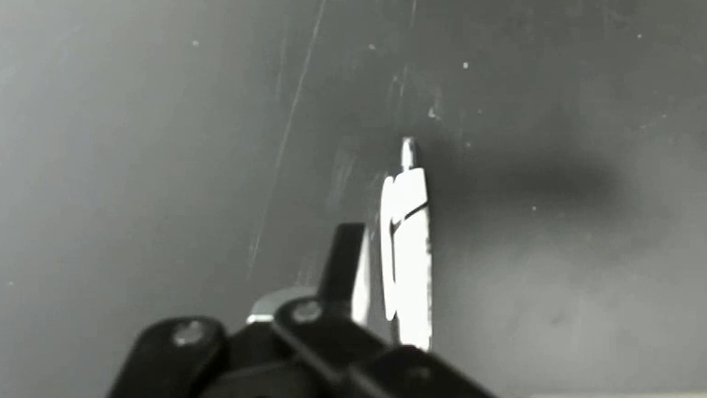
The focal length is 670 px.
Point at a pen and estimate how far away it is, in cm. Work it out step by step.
Location: (404, 221)
Edge pixels: (381, 245), (429, 243)
Size in the image = √((429 - 381)² + (245 - 243)²) = 48 px
Physical size ≈ 1.5 cm
Depth = focal length × physical size / size in the image = 670 × 1.5 / 48 = 20.9 cm
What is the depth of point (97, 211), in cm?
20.3
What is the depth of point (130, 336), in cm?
20.7
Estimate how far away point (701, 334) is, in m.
0.230
